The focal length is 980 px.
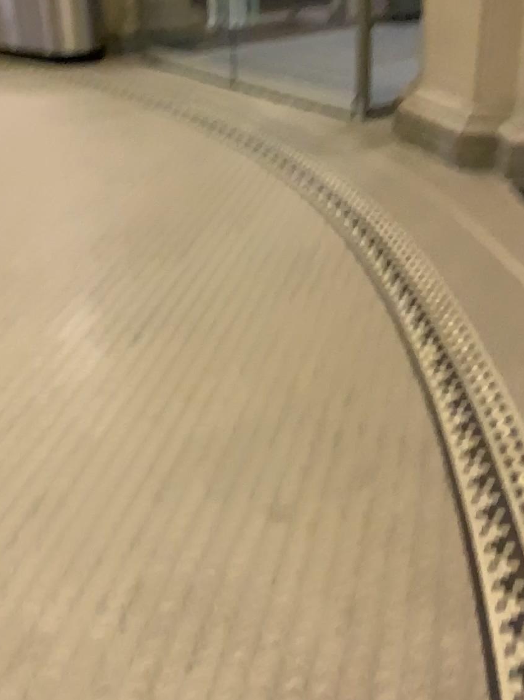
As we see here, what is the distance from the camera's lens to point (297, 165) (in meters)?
4.71

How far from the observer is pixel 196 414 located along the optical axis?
2636mm

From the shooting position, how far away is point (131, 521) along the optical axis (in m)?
2.22

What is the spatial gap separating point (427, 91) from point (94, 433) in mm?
3154

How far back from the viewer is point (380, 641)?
1863mm

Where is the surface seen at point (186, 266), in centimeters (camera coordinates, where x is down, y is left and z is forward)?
(-30, 28, 360)

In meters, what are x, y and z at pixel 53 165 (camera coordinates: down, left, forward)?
(-0.93, 1.05, 4.89)

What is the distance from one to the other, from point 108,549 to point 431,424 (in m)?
0.92

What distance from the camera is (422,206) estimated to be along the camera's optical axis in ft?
13.6

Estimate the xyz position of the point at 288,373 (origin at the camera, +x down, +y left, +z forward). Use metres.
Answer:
(0.07, -0.08, 2.83)

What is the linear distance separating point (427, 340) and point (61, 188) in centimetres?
221

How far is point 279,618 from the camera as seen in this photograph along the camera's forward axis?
192cm

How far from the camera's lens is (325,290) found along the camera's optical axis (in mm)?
3357

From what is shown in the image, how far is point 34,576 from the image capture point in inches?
80.9

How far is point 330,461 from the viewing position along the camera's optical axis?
2.43 meters
